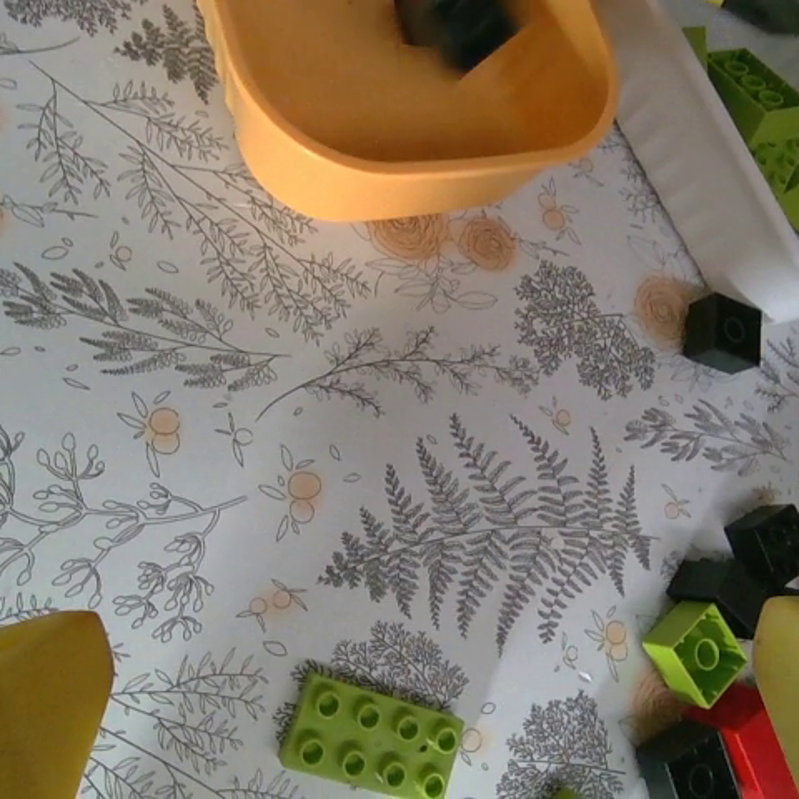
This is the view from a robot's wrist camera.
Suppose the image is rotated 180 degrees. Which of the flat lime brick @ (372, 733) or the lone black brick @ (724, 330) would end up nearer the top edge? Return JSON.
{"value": "the flat lime brick"}
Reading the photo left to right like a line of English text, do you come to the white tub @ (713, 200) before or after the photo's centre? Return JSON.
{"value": "after"}
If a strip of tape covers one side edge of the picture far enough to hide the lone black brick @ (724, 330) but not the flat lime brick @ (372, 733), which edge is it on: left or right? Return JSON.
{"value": "right"}
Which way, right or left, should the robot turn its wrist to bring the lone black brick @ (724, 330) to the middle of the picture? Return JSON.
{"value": "right"}
